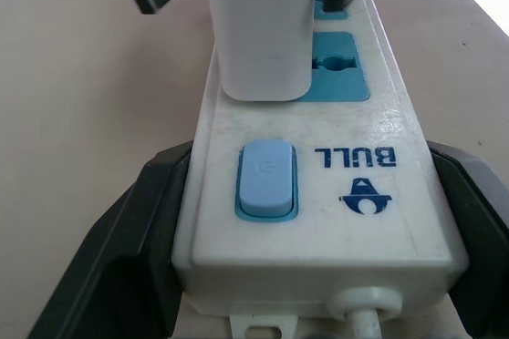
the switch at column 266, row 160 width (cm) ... 1.1
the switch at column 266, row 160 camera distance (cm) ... 7.8
